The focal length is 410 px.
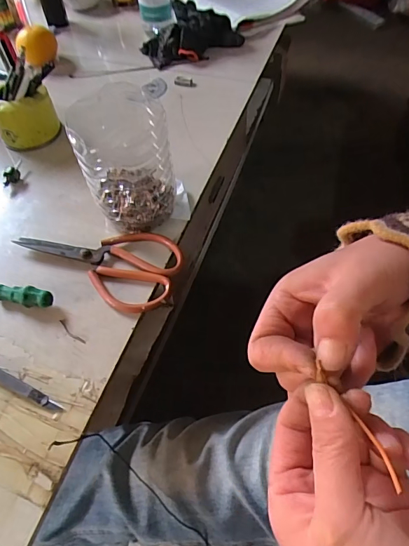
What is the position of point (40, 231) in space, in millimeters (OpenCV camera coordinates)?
(-202, -51, 507)

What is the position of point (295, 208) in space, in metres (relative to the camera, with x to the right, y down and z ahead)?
(0.250, -0.177, 1.128)

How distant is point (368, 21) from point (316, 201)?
89.1 centimetres

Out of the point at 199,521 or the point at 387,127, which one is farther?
the point at 387,127

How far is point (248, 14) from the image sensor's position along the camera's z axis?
0.77 meters

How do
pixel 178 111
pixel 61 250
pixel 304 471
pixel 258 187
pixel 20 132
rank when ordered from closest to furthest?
pixel 304 471, pixel 61 250, pixel 20 132, pixel 178 111, pixel 258 187

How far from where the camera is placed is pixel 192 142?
62.7cm

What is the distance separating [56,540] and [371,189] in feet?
3.46

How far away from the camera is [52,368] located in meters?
0.41

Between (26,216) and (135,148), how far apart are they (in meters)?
0.17

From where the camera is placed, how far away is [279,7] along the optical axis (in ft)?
2.71

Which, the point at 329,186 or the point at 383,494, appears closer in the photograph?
the point at 383,494

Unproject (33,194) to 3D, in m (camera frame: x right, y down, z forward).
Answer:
(-0.230, -0.105, 0.551)

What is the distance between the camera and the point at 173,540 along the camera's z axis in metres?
0.43

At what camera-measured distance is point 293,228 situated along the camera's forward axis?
1.07m

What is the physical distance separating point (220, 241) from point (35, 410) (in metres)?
0.71

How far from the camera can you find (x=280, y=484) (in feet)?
0.66

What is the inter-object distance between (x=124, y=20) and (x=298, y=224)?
2.012 feet

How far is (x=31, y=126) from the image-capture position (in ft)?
1.90

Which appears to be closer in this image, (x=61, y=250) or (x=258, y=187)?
(x=61, y=250)

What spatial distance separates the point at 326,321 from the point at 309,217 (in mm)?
956

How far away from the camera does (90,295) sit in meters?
0.46

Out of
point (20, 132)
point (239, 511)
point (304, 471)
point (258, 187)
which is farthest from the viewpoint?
point (258, 187)
